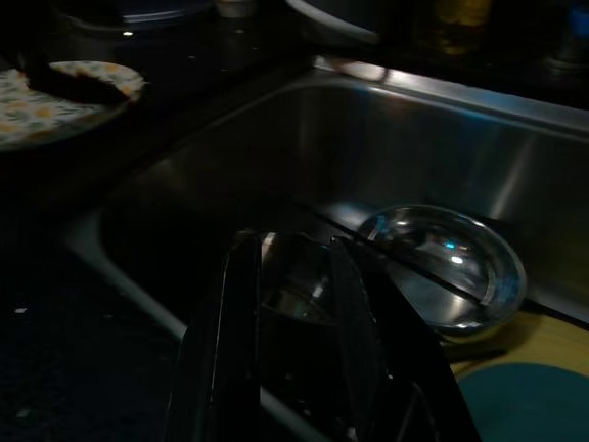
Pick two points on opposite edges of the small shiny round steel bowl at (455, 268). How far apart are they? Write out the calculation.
True size ~ 15.9 cm
Opposite edges: (404, 204), (500, 325)
Size in the image = sqrt((500 - 404)**2 + (325 - 204)**2) = 154 px
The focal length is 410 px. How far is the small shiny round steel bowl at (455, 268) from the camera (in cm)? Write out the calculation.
Depth = focal length * true size / size in the image = 410 * 15.9 / 154 = 42.3 cm
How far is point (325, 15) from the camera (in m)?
0.46
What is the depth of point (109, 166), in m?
0.34
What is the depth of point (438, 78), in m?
0.45
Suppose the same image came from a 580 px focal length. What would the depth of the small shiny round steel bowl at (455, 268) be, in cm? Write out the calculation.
Depth = focal length * true size / size in the image = 580 * 15.9 / 154 = 59.9 cm
